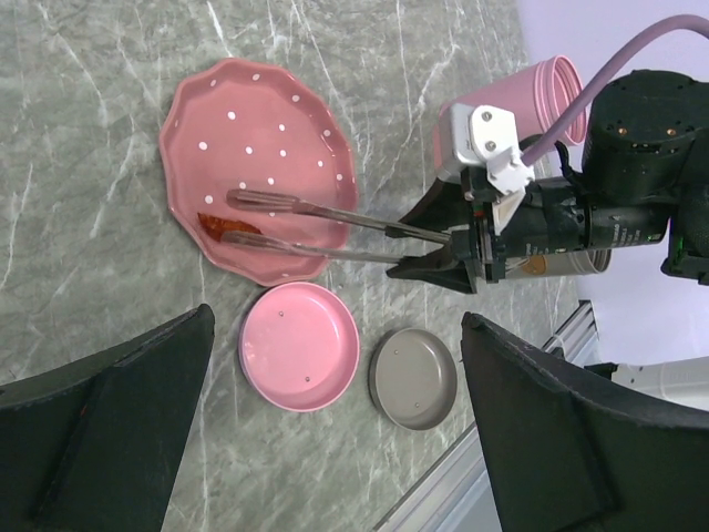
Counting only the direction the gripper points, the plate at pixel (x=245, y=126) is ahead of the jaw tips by 10.0 in.
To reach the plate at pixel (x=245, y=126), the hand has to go left.
